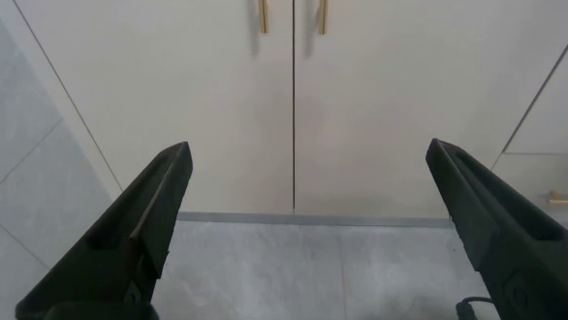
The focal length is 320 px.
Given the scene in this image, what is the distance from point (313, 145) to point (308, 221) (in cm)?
31.9

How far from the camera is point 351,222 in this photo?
2.770 feet

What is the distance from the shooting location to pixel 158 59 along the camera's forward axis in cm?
49.1

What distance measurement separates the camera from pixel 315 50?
467 mm

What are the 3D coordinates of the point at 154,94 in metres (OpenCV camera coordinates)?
(-0.217, -0.110, 0.537)

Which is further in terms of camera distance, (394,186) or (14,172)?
(394,186)

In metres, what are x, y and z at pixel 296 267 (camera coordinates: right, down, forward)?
(0.031, 0.265, 0.775)

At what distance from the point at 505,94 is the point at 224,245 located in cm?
68.6

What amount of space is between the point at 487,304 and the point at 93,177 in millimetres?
916

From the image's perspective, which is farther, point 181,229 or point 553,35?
point 181,229

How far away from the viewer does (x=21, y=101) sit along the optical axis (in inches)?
20.17

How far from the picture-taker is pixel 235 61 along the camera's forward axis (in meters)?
0.485

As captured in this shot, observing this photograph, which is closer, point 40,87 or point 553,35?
point 553,35

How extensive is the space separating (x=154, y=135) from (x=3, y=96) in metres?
0.222

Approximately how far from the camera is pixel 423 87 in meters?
0.500

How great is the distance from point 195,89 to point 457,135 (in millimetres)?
466

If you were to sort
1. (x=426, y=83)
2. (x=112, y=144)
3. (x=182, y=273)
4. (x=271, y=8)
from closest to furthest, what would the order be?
(x=271, y=8) < (x=426, y=83) < (x=112, y=144) < (x=182, y=273)

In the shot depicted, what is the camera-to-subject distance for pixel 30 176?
0.535m

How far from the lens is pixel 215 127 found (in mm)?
577

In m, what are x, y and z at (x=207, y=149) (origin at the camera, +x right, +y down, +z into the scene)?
(-0.147, -0.019, 0.617)

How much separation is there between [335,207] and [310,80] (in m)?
0.330

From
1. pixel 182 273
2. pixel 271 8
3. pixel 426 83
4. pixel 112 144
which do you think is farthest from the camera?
pixel 182 273

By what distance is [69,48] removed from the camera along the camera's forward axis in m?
0.490
